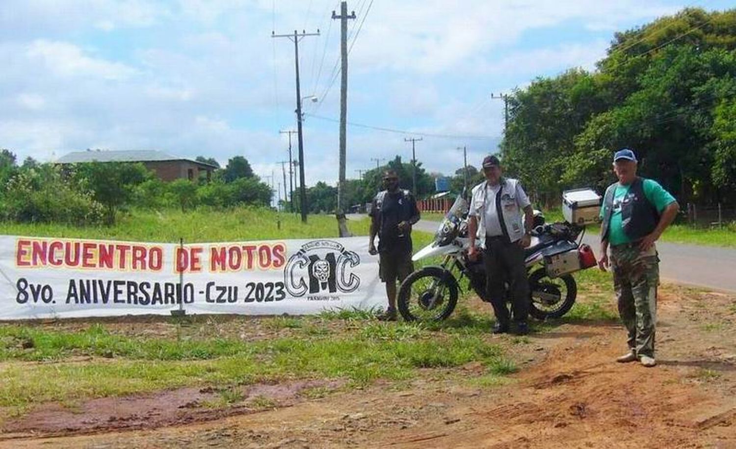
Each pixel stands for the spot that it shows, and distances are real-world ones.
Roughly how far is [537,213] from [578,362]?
3.10 meters

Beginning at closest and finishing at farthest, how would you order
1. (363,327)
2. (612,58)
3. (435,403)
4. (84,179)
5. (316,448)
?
1. (316,448)
2. (435,403)
3. (363,327)
4. (84,179)
5. (612,58)

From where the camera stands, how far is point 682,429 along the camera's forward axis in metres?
5.03

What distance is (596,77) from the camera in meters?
46.9

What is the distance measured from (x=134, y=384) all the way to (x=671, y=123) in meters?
35.3

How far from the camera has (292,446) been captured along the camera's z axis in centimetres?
506

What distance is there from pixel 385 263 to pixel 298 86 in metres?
38.6

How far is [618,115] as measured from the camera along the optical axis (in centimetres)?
4019

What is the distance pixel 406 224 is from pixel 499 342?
203 cm

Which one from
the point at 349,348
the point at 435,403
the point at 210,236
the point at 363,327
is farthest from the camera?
the point at 210,236

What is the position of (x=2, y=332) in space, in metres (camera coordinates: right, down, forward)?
(-4.02, 1.19, 9.41)

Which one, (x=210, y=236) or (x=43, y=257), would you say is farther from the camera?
(x=210, y=236)

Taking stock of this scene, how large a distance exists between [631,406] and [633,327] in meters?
1.67

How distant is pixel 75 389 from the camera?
6625 mm

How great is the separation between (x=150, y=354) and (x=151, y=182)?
54475 millimetres

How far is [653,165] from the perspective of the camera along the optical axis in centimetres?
3981

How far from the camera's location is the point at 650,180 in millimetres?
7168

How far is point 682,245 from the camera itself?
2522 centimetres

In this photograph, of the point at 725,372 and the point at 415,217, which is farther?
the point at 415,217

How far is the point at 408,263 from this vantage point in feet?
32.8

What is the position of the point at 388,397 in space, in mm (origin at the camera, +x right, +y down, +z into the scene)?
(152, 1256, 6234)

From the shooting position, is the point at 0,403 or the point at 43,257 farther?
the point at 43,257

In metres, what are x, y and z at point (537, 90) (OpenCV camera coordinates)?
(9.74, -7.75, 49.41)
